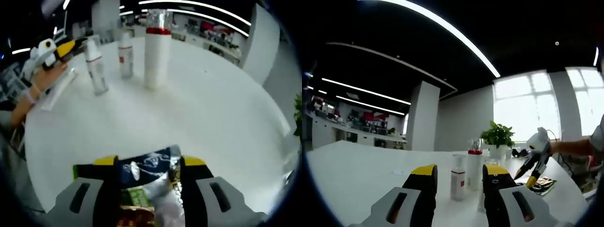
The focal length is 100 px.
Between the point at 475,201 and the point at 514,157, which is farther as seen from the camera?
the point at 514,157

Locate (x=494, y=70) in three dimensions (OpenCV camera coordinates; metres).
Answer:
(0.892, -1.186, 2.102)

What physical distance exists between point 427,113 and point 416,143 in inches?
38.36

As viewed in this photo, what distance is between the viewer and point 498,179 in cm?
6.8

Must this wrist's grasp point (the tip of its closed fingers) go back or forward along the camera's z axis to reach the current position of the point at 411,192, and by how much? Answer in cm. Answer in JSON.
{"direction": "back", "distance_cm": 7.0}

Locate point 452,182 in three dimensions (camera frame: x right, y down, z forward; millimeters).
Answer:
(-14, 153, 208)

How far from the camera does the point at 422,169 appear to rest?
0.092 metres

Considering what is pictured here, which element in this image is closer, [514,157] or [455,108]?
[514,157]

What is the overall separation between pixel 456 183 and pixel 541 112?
96.81 inches

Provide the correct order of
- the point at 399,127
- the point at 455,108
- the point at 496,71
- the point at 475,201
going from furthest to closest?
the point at 399,127, the point at 455,108, the point at 496,71, the point at 475,201

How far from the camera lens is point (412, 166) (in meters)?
0.425

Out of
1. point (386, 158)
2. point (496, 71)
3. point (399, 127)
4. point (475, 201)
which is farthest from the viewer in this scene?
point (399, 127)

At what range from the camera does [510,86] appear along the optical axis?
2.355 meters

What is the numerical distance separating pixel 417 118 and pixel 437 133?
1410 millimetres

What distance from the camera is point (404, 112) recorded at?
477.7 centimetres

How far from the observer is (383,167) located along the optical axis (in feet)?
0.995

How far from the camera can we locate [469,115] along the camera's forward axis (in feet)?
10.048

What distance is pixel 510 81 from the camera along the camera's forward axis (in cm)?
236.3

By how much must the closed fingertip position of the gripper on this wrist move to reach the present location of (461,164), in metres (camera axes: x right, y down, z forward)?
(0.010, 0.055, 0.094)

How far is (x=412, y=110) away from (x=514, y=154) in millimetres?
2815

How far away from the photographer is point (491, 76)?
267.5 cm

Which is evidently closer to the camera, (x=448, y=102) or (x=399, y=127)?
(x=448, y=102)

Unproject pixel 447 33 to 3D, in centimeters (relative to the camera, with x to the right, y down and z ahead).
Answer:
(-22.8, -180.8, 152.1)

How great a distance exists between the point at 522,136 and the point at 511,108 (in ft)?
2.494

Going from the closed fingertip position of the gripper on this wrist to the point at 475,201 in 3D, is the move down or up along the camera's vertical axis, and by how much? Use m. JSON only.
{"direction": "down", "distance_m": 0.155}

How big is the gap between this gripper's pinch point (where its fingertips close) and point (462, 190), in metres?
0.147

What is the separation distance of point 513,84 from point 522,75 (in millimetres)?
398
